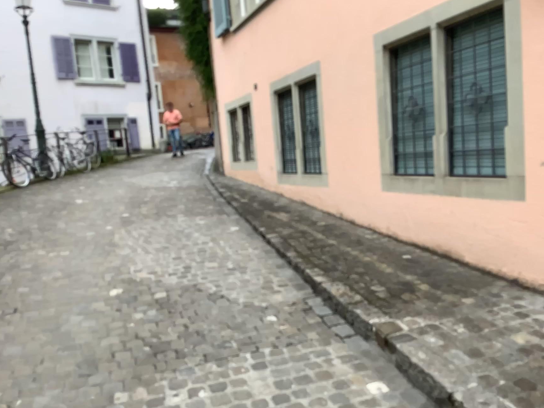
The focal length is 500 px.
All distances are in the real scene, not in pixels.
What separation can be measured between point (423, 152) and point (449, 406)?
2.36 m

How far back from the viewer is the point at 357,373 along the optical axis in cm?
250

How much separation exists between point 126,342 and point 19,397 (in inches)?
25.4

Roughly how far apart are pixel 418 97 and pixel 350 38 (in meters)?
1.17

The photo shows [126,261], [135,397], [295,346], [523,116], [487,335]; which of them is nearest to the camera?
[135,397]

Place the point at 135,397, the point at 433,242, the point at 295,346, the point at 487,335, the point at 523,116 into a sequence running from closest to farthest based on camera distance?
the point at 135,397 < the point at 487,335 < the point at 295,346 < the point at 523,116 < the point at 433,242

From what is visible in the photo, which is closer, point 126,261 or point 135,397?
point 135,397

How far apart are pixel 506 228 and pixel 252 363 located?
1.91m

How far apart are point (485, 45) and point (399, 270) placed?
1.67 meters

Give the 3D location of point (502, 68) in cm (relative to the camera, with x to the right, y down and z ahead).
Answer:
(149, -87, 321)

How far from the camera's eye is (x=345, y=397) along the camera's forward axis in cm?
230

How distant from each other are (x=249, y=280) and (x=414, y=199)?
5.06ft

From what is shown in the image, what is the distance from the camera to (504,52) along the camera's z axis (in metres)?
3.17

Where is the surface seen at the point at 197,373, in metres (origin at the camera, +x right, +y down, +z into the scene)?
(-0.38, 0.87, 2.54)

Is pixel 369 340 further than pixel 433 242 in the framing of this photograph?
No

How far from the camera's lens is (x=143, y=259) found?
442 cm

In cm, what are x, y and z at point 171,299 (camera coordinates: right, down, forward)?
(-71, 67, 351)

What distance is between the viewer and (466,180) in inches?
142

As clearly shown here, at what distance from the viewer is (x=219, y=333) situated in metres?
2.99

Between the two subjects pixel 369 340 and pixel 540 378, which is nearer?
pixel 540 378

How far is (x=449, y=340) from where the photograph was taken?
8.39ft

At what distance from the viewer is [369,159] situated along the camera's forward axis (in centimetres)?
477

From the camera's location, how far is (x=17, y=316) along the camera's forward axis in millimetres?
3278
